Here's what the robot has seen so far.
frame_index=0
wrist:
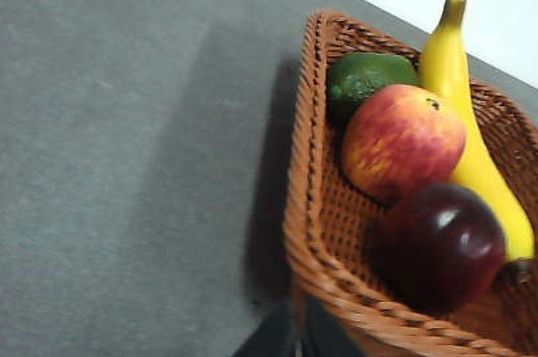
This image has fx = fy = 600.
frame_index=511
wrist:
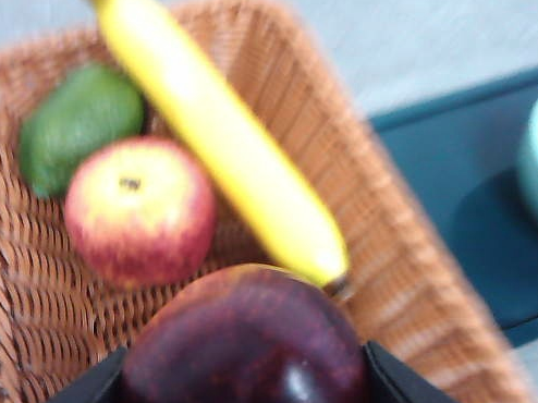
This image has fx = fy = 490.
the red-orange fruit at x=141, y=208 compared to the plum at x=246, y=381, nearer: The plum.
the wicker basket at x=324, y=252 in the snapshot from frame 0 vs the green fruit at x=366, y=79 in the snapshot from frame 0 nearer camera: The wicker basket.
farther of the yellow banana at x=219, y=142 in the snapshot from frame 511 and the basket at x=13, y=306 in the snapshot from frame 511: The yellow banana.
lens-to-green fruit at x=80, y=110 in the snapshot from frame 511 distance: 25.4 cm.
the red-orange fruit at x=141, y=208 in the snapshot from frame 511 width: 6.7 cm.
